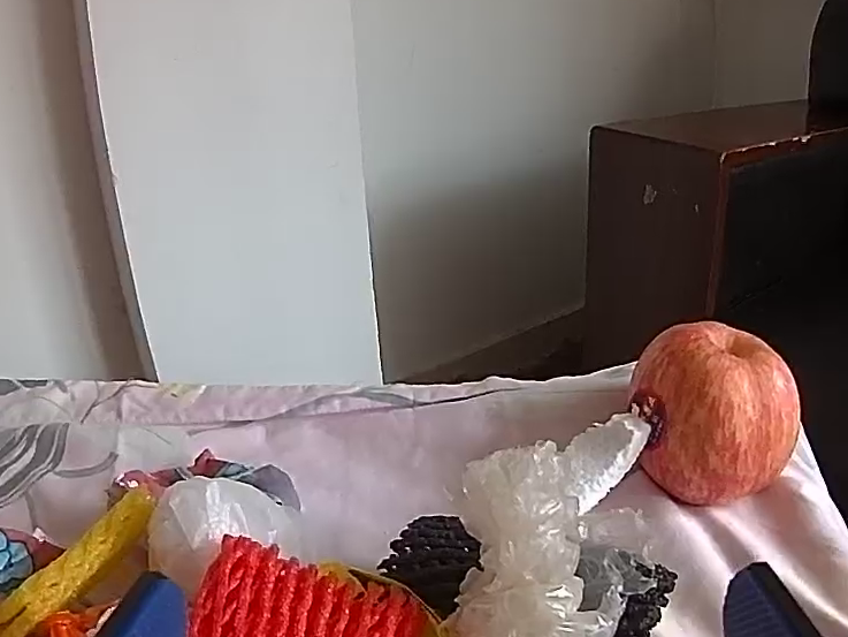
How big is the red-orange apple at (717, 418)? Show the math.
Real span ≈ 8.0 cm
Endpoints: (702, 321), (730, 500)
Span in the image = sqrt((730 - 702)^2 + (500 - 321)^2) = 181 px
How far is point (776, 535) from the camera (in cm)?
28.6
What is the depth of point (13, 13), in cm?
54.0
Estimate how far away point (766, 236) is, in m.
0.792
